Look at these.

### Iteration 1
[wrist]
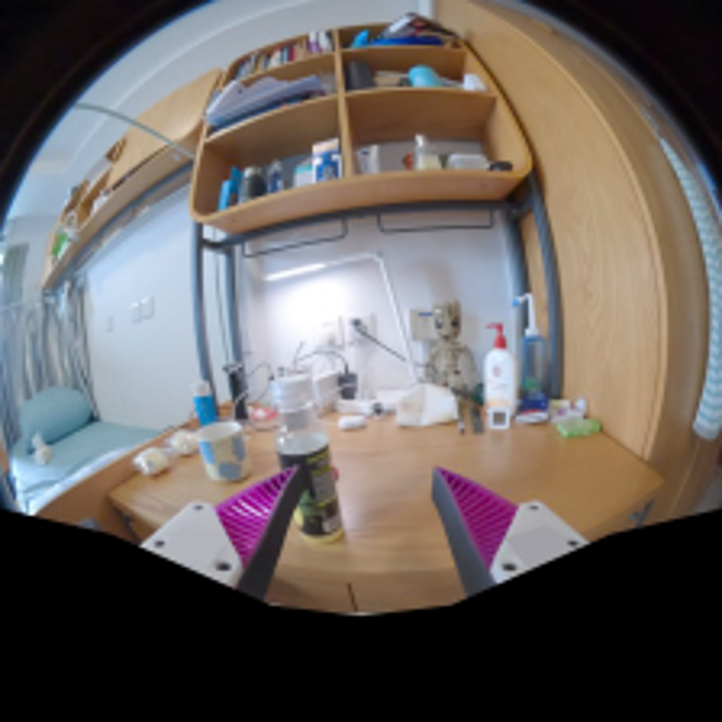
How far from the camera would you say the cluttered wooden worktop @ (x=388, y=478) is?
The cluttered wooden worktop @ (x=388, y=478) sits about 38.6 centimeters away.
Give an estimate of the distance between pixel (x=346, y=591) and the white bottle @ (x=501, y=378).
That's roughly 46.8 centimeters.
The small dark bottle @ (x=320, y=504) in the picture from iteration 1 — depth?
The camera is 24.8 centimeters from the small dark bottle @ (x=320, y=504) in the picture from iteration 1.

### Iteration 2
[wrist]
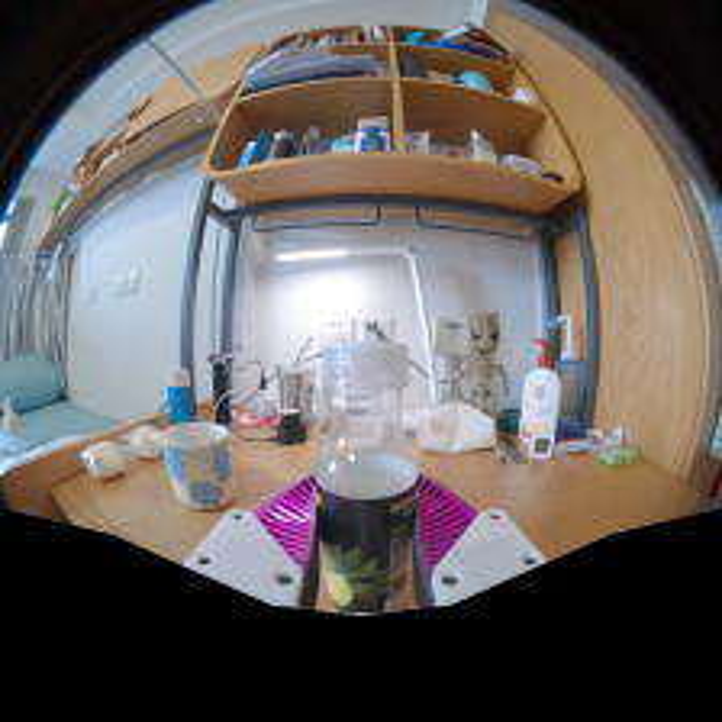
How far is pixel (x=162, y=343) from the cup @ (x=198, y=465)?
Straight line: 70.2 centimeters.
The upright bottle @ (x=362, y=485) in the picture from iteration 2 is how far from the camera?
Estimated at 10.0 centimeters.
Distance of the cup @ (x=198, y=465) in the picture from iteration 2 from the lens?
Looks like 23.2 centimeters.

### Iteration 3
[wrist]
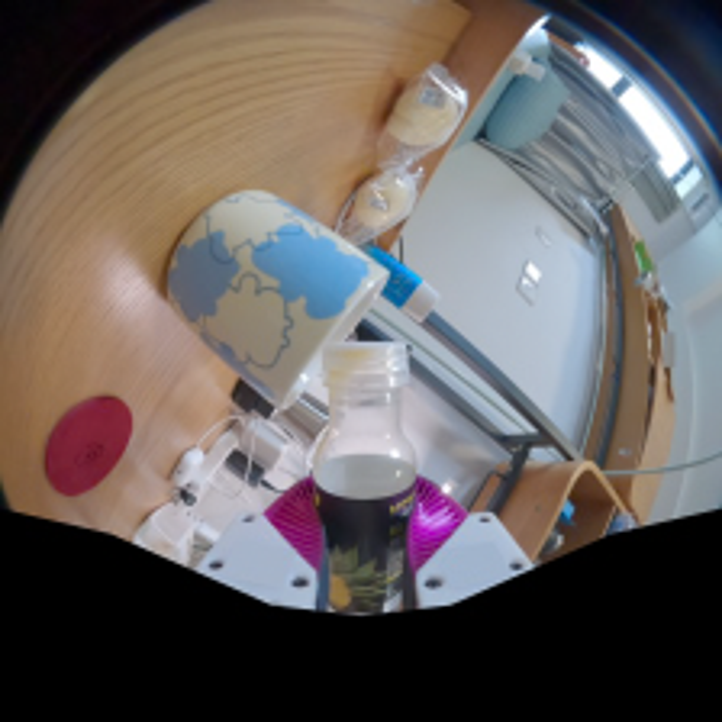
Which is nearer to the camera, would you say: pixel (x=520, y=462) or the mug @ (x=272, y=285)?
the mug @ (x=272, y=285)
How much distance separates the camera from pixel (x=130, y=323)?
Its depth is about 9.6 centimeters.
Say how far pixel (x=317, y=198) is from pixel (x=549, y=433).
It's about 50.9 centimeters.

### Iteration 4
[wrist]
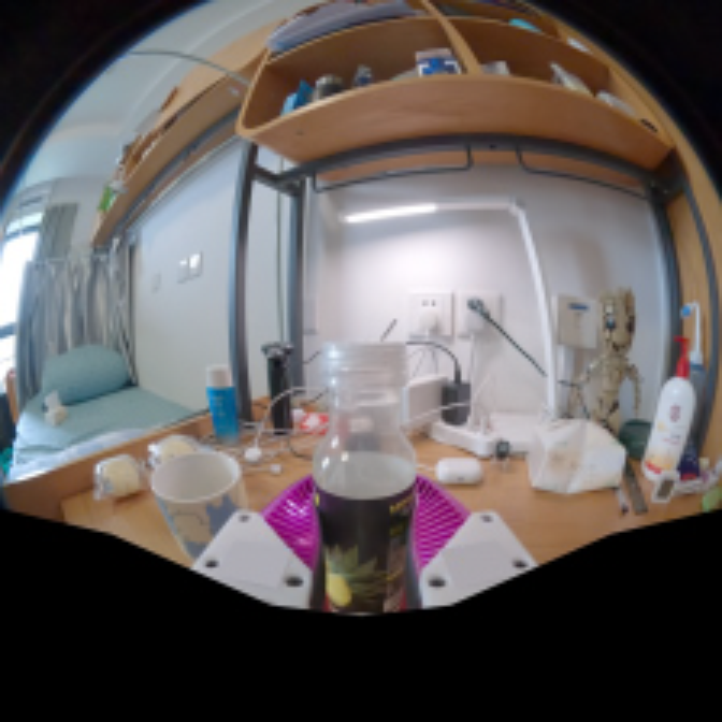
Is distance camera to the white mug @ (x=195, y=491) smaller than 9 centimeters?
nope
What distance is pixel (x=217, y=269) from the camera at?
The depth is 76.1 centimeters.
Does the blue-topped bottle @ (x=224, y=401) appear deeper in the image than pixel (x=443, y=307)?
nope
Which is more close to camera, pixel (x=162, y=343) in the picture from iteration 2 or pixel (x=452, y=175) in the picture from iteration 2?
Going with pixel (x=452, y=175) in the picture from iteration 2.
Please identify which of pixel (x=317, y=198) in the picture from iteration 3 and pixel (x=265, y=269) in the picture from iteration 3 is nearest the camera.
Going with pixel (x=265, y=269) in the picture from iteration 3.
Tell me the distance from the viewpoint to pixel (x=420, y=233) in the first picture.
72.4 centimeters.
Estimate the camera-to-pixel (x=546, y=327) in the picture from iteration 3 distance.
Pixel (x=546, y=327) in the picture from iteration 3 sits about 77.1 centimeters away.
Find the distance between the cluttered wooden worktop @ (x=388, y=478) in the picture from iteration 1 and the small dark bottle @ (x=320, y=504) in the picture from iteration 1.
It comes to 16.2 centimeters.
